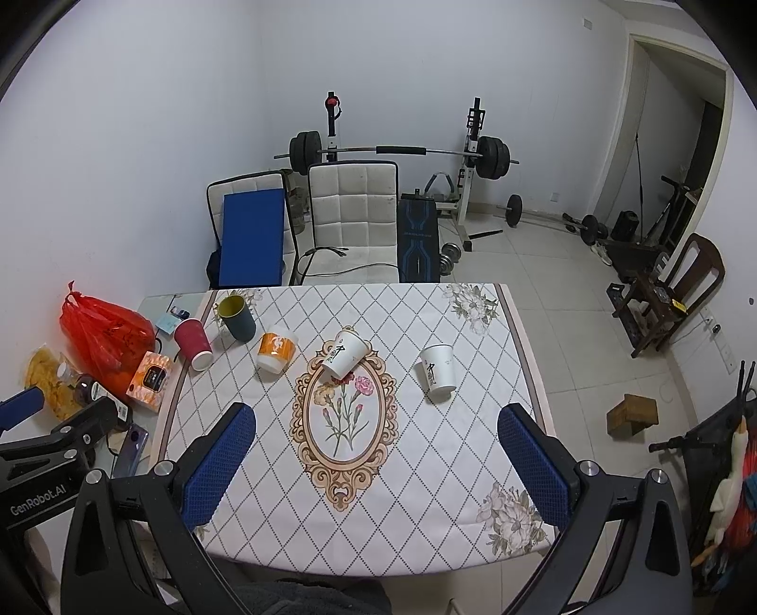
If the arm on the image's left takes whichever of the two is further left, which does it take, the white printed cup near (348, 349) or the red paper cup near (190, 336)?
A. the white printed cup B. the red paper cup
B.
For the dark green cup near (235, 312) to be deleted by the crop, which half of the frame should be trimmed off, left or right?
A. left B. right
A.
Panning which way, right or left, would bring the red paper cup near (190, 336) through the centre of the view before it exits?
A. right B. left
B.
